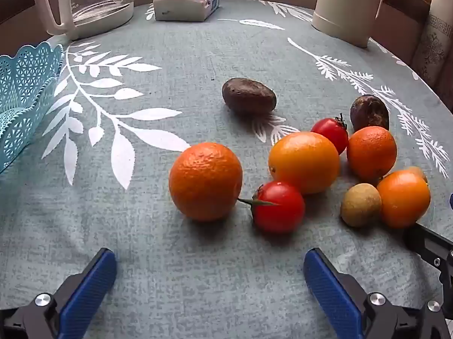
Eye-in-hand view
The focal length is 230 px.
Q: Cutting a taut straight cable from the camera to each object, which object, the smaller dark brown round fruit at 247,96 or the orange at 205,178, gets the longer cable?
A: the smaller dark brown round fruit
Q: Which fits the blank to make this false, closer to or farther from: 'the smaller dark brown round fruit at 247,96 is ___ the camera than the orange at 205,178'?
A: closer to
